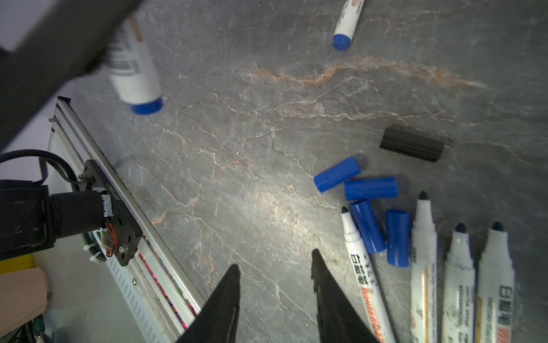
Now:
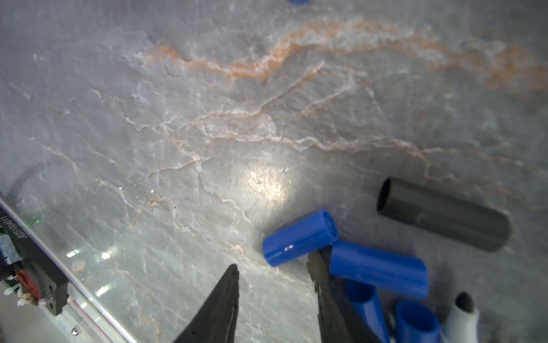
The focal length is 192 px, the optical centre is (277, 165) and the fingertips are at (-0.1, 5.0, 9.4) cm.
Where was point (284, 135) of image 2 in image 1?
[329, 113]
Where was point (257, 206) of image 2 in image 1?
[308, 157]
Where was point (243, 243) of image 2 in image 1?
[295, 183]
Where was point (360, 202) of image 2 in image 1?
[370, 148]
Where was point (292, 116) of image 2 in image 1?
[334, 102]
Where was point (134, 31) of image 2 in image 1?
[249, 63]
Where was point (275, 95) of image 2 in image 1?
[325, 92]
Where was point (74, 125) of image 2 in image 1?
[193, 114]
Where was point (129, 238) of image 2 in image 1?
[210, 189]
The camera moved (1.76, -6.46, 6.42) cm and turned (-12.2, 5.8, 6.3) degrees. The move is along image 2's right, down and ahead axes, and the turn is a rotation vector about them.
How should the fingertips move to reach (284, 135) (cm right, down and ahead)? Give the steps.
Match in image 1: (329, 113)
Lens distortion: small
Without the rotation = (329, 113) rotated by (12.2, -5.8, -6.3) degrees = (304, 63)
Parallax in y = 63 - 135 = -72 px
Pixels from centre = 63 - 165 = -102 px
Depth = (focal length * move down - pixels from centre * move ahead) / parallax = (192 * (-6.46) - (-102) * 6.42) / (-72) = (-1240.32 - (-654.84)) / (-72) = -585.48 / (-72) = 8.1 cm
Right of the camera = (x - centre x) * depth / focal length = (284 - 277) * 8.1 / 192 = 0.3 cm
Down from the camera = (y - centre y) * depth / focal length = (135 - 165) * 8.1 / 192 = -1.3 cm
Offset = (right, down, depth) - fingertips = (0.3, -1.3, 8.1) - (-0.1, 5.0, 9.4) = (0.4, -6.3, -1.3) cm
Would the fingertips close on that exact spot? no
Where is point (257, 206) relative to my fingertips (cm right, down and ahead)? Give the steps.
Match in image 1: (308, 157)
Lens distortion: small
Without the rotation = (308, 157) rotated by (12.2, -5.8, -6.3) degrees = (286, 113)
Parallax in y = 113 - 206 = -93 px
Pixels from centre = 113 - 165 = -52 px
Depth = (focal length * move down - pixels from centre * move ahead) / parallax = (192 * (-6.46) - (-52) * 6.42) / (-93) = (-1240.32 - (-333.84)) / (-93) = -906.48 / (-93) = 9.7 cm
Right of the camera = (x - centre x) * depth / focal length = (257 - 277) * 9.7 / 192 = -1.0 cm
Down from the camera = (y - centre y) * depth / focal length = (206 - 165) * 9.7 / 192 = 2.1 cm
Offset = (right, down, depth) - fingertips = (-1.0, 2.1, 9.7) - (-0.1, 5.0, 9.4) = (-0.9, -2.9, 0.3) cm
Would the fingertips close on that exact spot? no
